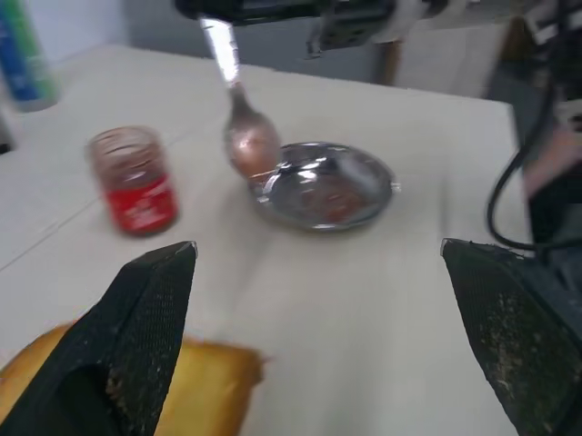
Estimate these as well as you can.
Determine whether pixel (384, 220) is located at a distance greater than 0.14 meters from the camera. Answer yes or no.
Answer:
Yes
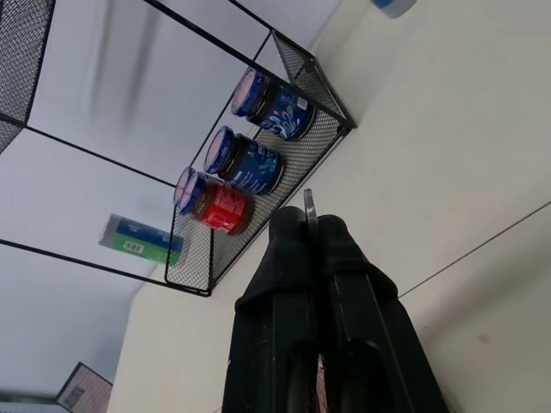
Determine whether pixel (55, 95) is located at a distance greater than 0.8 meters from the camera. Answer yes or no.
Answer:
No
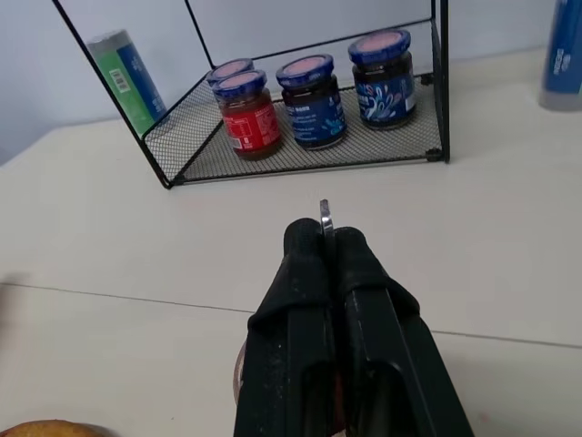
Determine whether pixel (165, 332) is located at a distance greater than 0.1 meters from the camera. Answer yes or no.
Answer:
Yes
